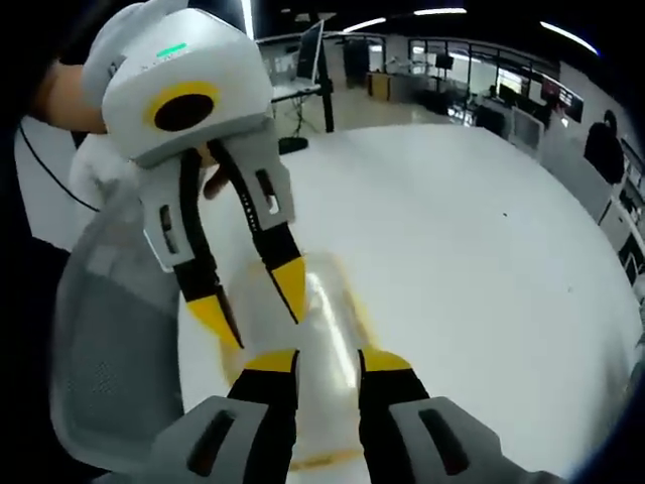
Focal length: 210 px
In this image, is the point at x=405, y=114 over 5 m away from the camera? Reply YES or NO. NO.
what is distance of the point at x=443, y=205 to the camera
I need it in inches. 13.3 in from the camera.
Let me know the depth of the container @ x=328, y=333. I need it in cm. I'd say 21.8 cm.
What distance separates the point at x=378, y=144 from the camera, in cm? I'd say 52.0 cm.
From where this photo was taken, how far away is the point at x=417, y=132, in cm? 59.5 cm or so.
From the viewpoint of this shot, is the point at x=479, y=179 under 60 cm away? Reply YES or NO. YES.
